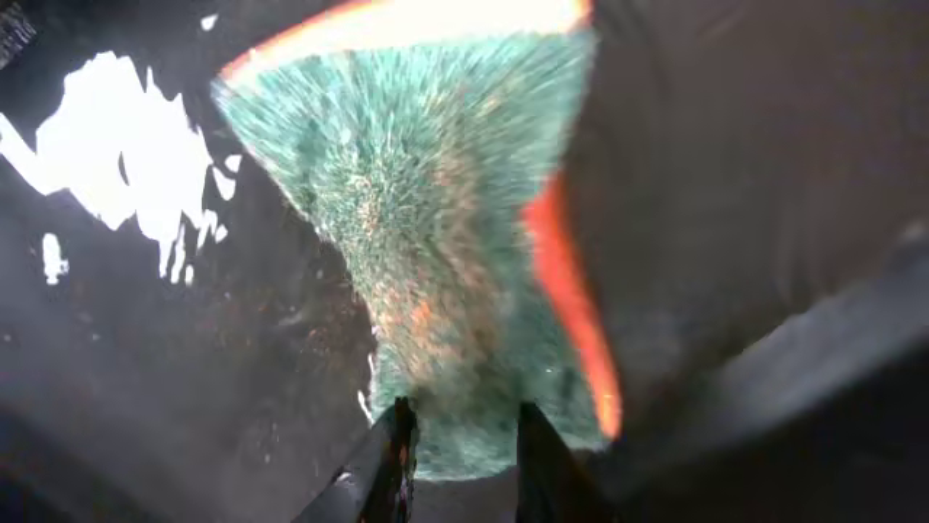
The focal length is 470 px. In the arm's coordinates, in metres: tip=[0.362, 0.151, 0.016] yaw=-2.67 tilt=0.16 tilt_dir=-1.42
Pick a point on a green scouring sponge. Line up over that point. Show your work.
Green scouring sponge: pixel (421, 249)
Going straight down, the gripper lands at: (458, 389)
Gap right in the picture ≈ -0.007 m
Gap up in the picture ≈ 0.034 m
Picture right, in the arm's axes = (cos(yaw), sin(yaw)) = (cos(-2.67), sin(-2.67)) = (-0.891, -0.454)
Picture up, in the arm's axes = (-sin(yaw), cos(yaw)) = (0.454, -0.891)
Move = gap right * picture right + gap up * picture up = -0.007 * (-0.891, -0.454) + 0.034 * (0.454, -0.891) = (0.022, -0.027) m
Target = tip + move = (0.362, 0.151) + (0.022, -0.027) = (0.384, 0.124) m
Distance to move = sqrt(0.022^2 + (-0.027)^2) = 0.035 m
Lined up before moving (within 0.02 m)? 0.035 >= 0.02, so no
